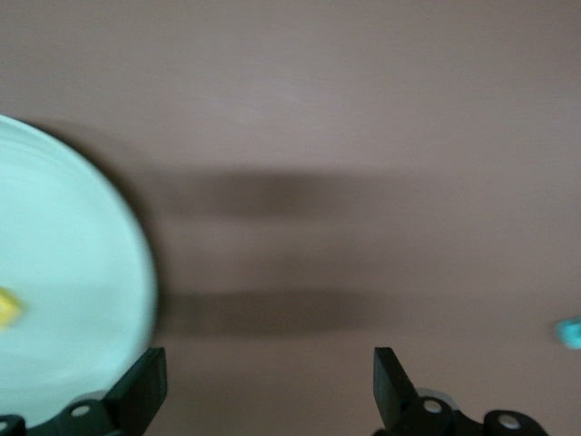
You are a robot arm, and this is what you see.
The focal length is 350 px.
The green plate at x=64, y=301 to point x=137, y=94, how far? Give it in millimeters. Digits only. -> 140
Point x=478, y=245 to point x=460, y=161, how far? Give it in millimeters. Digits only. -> 60
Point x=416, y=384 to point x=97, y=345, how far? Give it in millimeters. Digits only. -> 227
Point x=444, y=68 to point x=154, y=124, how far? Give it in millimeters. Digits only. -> 182
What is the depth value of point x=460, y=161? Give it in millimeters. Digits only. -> 229
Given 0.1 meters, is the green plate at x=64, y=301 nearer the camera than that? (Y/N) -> N
